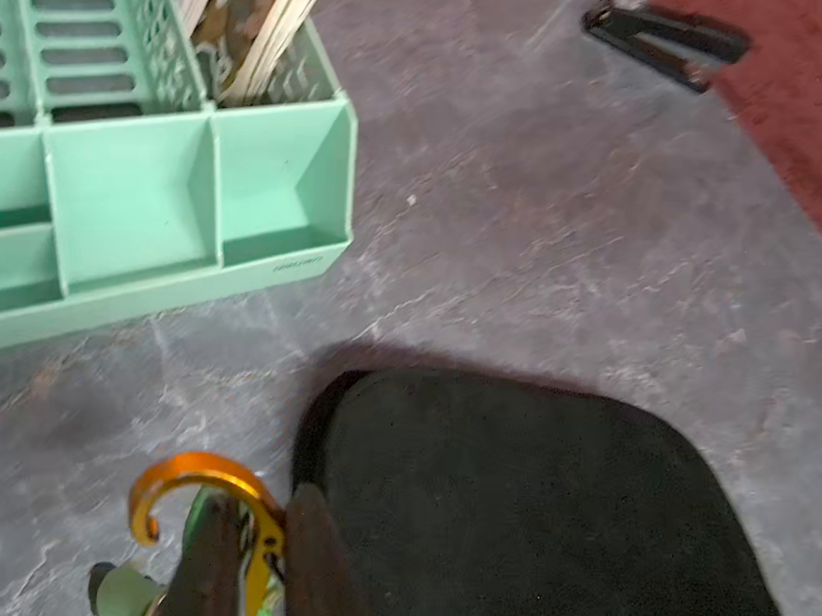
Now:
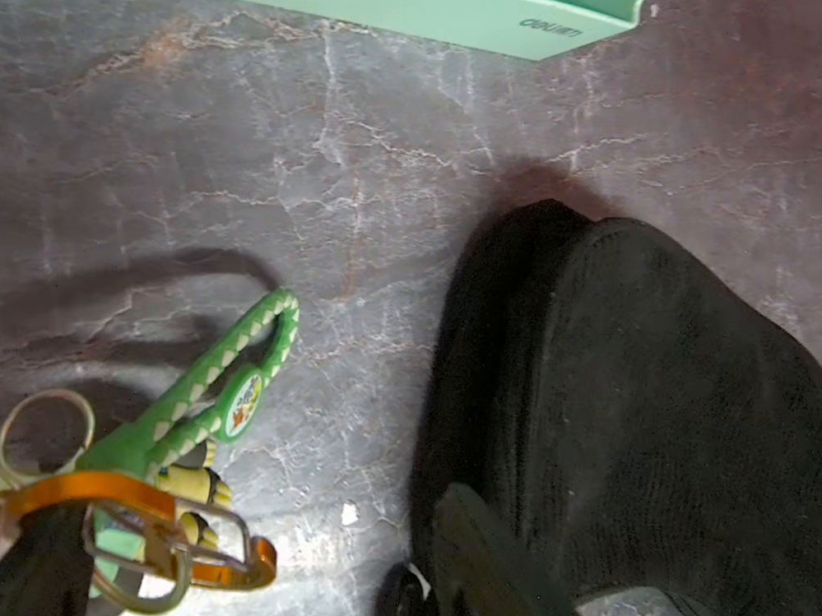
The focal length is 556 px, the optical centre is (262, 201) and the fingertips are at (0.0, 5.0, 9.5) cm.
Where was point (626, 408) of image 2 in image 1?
[458, 509]
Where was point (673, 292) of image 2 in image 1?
[450, 405]
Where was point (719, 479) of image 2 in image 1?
[584, 542]
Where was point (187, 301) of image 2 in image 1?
[85, 543]
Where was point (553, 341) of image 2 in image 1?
[339, 482]
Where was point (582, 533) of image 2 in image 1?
out of view
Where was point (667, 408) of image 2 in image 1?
[503, 496]
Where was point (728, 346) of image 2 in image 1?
[531, 427]
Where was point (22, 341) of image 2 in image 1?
out of view
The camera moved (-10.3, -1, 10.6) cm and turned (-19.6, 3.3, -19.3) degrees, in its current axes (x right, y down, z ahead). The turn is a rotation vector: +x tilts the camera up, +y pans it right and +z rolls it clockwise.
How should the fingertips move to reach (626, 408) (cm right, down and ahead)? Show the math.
In image 1: (458, 509)
Lens distortion: small
Without the rotation = (458, 509) rotated by (19.6, -3.3, 19.3) degrees = (333, 328)
Shift in x = 333 - 626 = -293 px
Pixels from centre = 333 - 262 = 71 px
Depth = (focal length * move right - pixels from centre * move ahead) / shift = (556 * (-10.3) - 71 * 10.6) / (-293) = (-5726.8 - 752.6) / (-293) = -6479.4 / (-293) = 22.1 cm
Right of the camera ~ 14.5 cm
Down from the camera ~ 7.7 cm
From the fingertips = (right, down, depth) - fingertips = (14.5, 7.7, 22.1) - (0.0, 5.0, 9.5) = (14.5, 2.7, 12.6) cm
Between the fingers? no
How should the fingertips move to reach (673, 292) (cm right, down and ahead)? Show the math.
In image 1: (450, 405)
Lens distortion: small
Without the rotation = (450, 405) rotated by (19.6, -3.3, 19.3) degrees = (362, 248)
Shift in x = 362 - 673 = -311 px
Pixels from centre = 362 - 262 = 100 px
Depth = (focal length * move right - pixels from centre * move ahead) / shift = (556 * (-10.3) - 100 * 10.6) / (-311) = (-5726.8 - 1060) / (-311) = -6786.8 / (-311) = 21.8 cm
Right of the camera ~ 16.2 cm
Down from the camera ~ 3.3 cm
From the fingertips = (right, down, depth) - fingertips = (16.2, 3.3, 21.8) - (0.0, 5.0, 9.5) = (16.2, -1.7, 12.3) cm
Between the fingers? no
